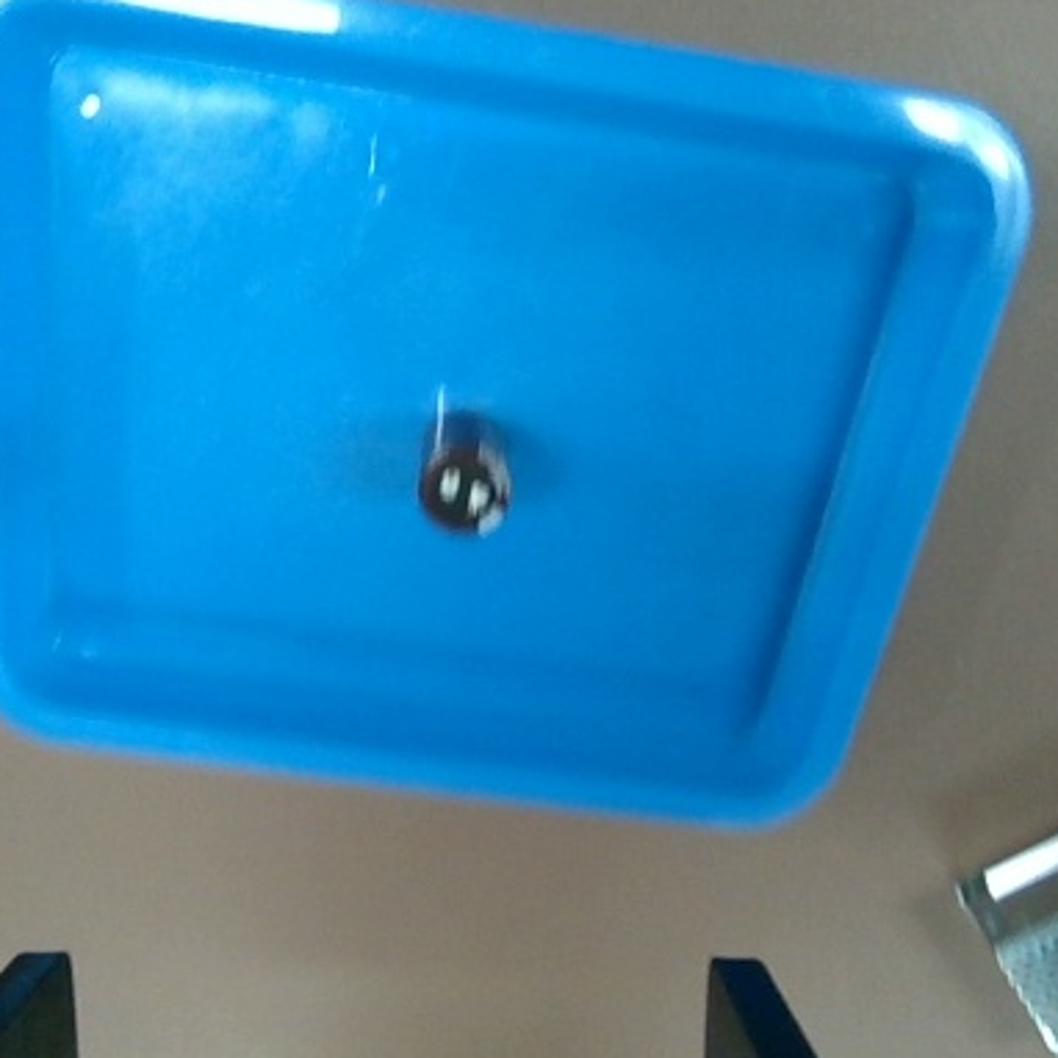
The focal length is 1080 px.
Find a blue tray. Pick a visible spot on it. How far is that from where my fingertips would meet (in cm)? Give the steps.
Where the fingertips would meet: pixel (390, 1016), depth ~ 16.4 cm
Blue tray: pixel (267, 225), depth ~ 35.4 cm
Forward = object depth - fingertip depth = 35.4 - 16.4 = 19.0 cm
Right of the fingertips ~ -5.3 cm
Down from the fingertips ~ -18.9 cm
Total distance = sqrt(forward**2 + right**2 + down**2) = sqrt(19.0**2 + (-5.3)**2 + (-18.9)**2) = 27.3 cm
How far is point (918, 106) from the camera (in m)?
0.313
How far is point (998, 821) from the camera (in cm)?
46.2
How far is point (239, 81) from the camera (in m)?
0.335
